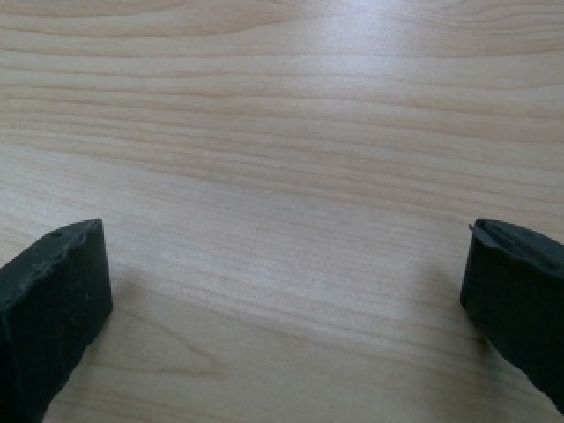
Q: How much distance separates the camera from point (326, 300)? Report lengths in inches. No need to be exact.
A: 4 in
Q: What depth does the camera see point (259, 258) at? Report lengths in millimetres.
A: 103 mm
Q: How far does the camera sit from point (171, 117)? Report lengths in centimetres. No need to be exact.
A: 12 cm
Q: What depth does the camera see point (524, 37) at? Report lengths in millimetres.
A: 150 mm
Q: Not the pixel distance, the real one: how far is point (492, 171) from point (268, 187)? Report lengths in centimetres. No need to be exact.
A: 7 cm
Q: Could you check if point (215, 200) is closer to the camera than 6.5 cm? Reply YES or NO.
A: NO
